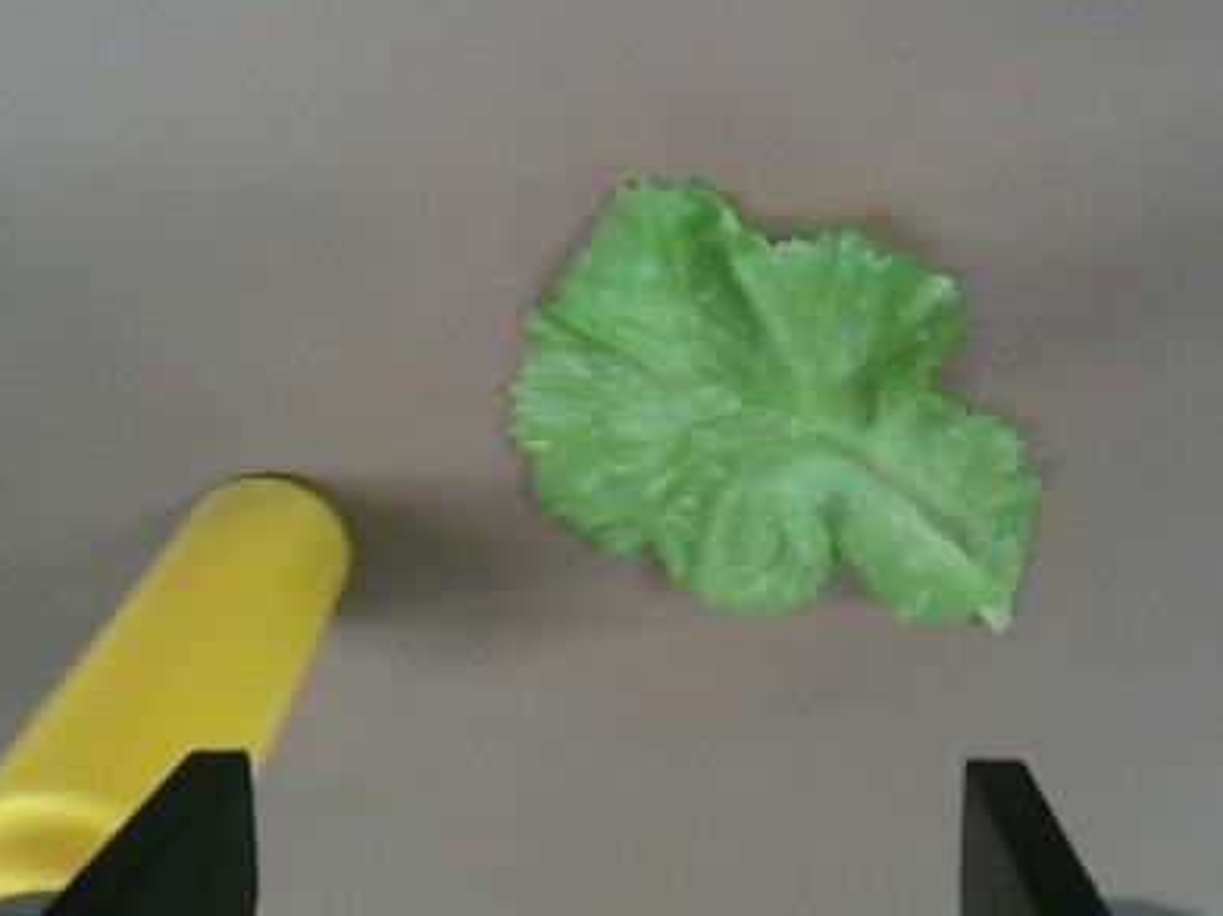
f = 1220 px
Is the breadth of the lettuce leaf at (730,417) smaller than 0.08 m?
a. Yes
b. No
b
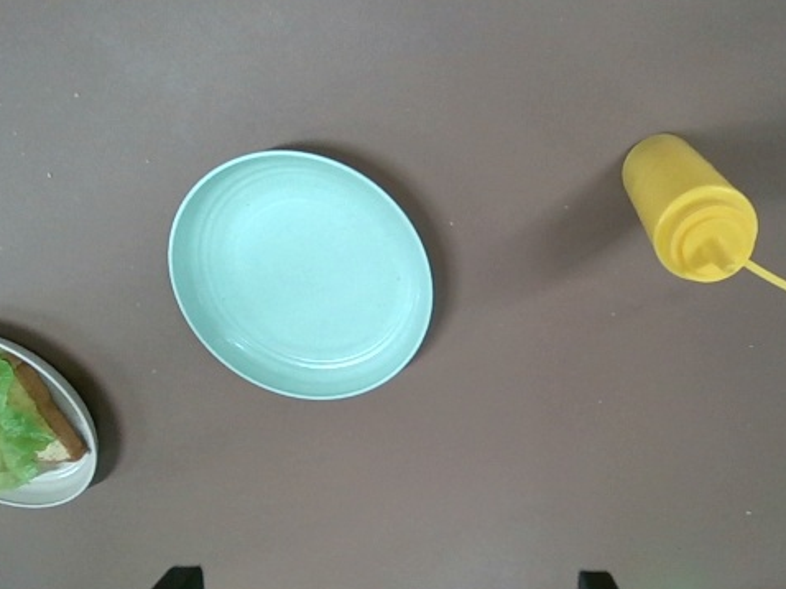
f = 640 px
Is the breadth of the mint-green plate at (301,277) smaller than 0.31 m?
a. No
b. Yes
b
